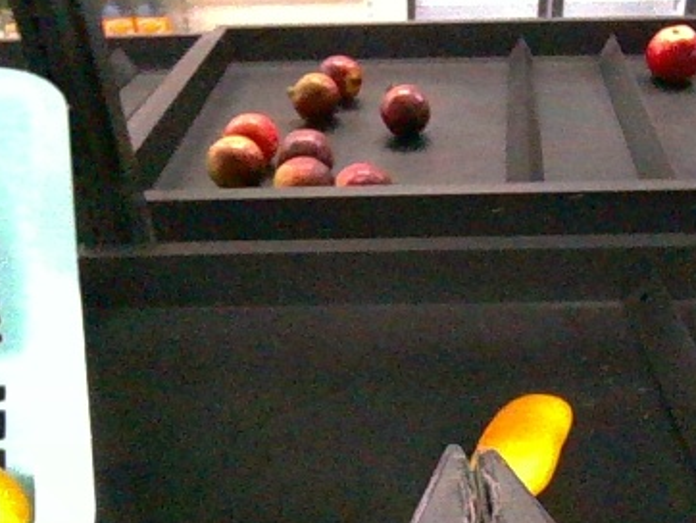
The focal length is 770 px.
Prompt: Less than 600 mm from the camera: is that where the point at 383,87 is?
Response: Nope.

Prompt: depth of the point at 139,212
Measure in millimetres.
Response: 909

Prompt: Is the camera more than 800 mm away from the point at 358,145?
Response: Yep.

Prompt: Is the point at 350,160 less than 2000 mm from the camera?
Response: Yep.

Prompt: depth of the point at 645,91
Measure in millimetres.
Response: 1317

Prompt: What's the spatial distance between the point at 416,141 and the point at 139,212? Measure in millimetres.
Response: 466

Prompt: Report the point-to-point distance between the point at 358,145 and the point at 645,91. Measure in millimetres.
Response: 532

